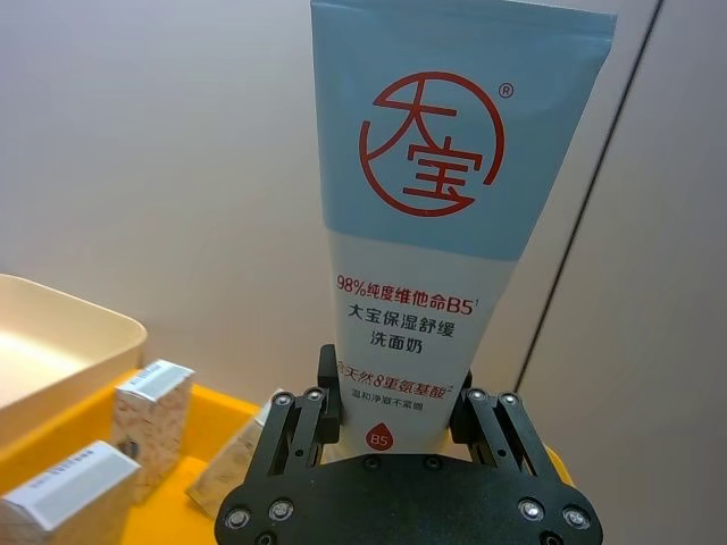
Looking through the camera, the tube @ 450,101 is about 91 mm away.
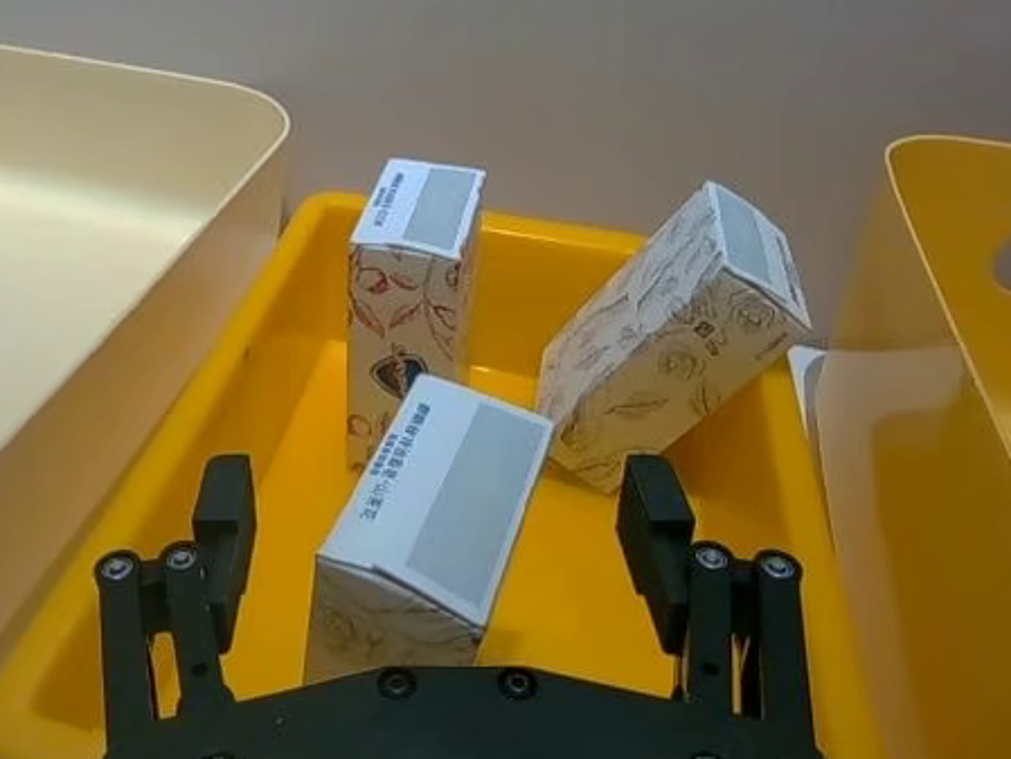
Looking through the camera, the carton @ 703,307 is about 269 mm away.
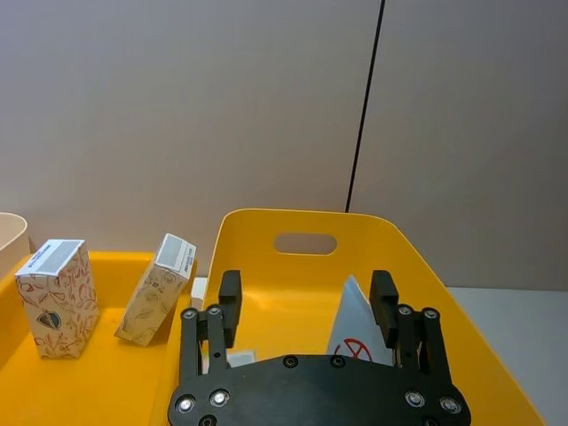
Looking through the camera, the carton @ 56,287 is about 297 mm away.
